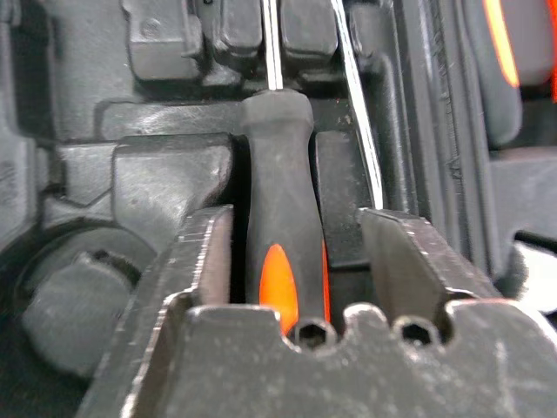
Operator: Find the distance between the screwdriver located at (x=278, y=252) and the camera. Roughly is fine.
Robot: It's 10 cm away.
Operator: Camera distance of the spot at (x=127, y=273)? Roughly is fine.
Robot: The camera is 10 cm from the spot at (x=127, y=273).
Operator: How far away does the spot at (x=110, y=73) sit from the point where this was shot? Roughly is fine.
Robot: The depth is 12 cm.
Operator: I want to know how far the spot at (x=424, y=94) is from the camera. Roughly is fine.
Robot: Approximately 11 cm.
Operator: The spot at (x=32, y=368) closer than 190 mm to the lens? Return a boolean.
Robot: true
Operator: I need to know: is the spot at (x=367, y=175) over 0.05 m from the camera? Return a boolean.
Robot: true
